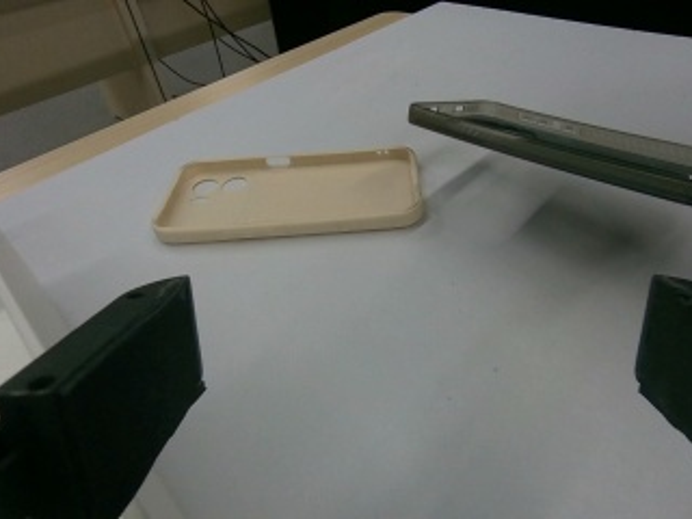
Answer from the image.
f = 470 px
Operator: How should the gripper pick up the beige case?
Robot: Grip it lightly by its raised side edges so the thin shell doesn't bend.
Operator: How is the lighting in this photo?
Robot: Rather dim, with soft shadows.
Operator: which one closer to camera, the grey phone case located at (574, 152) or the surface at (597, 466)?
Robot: surface at (597, 466)
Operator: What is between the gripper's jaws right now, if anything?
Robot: Nothing, the jaws are open and empty.
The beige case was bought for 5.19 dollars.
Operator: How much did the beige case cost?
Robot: The beige case cost 5.19 dollars.
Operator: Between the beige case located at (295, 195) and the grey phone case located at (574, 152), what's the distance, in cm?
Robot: 17.8
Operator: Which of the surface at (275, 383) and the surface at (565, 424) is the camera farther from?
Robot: surface at (275, 383)
